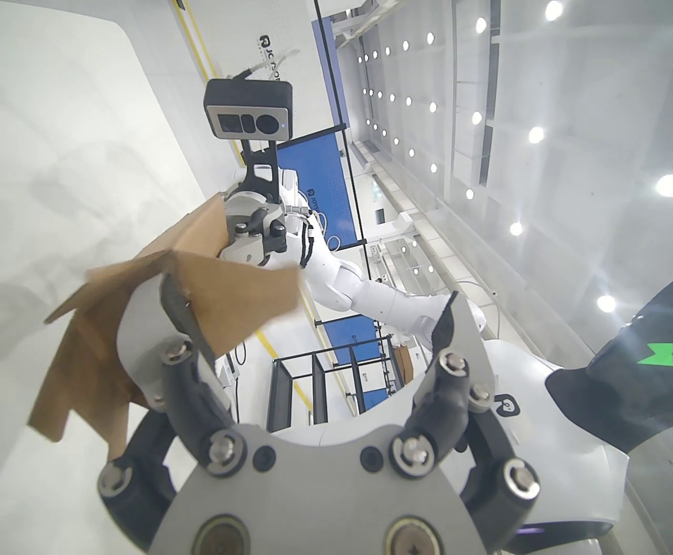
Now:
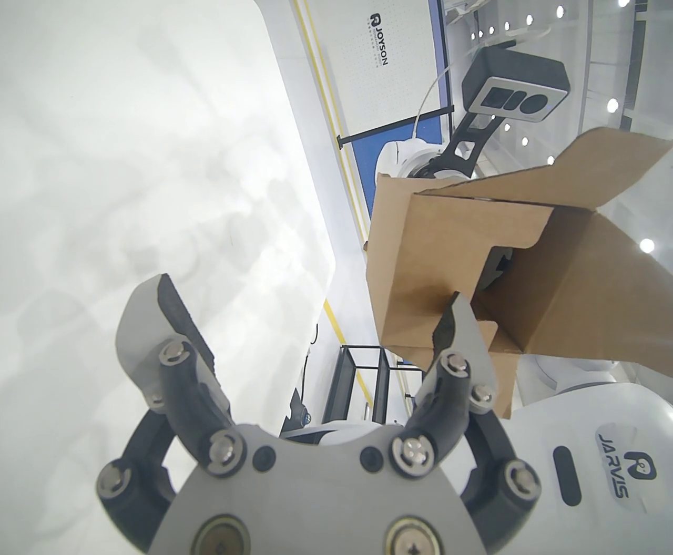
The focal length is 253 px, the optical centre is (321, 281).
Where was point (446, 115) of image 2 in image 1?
[340, 132]
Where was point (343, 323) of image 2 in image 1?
[271, 337]
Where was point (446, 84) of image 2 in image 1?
[336, 104]
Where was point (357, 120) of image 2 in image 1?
hidden
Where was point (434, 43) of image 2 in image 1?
[322, 66]
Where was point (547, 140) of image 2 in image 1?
[428, 151]
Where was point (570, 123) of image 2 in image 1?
[445, 135]
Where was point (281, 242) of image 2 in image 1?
hidden
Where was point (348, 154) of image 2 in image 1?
hidden
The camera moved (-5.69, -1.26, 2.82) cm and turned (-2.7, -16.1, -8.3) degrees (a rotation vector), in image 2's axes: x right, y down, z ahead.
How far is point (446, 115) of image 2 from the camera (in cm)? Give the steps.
Same point in image 1: (340, 132)
Lens distortion: too large to triangulate
Depth by eye ≈ 233.7 cm
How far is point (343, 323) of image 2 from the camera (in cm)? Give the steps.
Same point in image 1: (271, 337)
Lens distortion: small
With the camera's turn undone = (271, 337) rotated by (2.7, 16.1, 8.3) degrees = (336, 321)
Parallax in x = 336 − 343 = -7 px, too small to triangulate
Depth by eye ≈ 242.7 cm
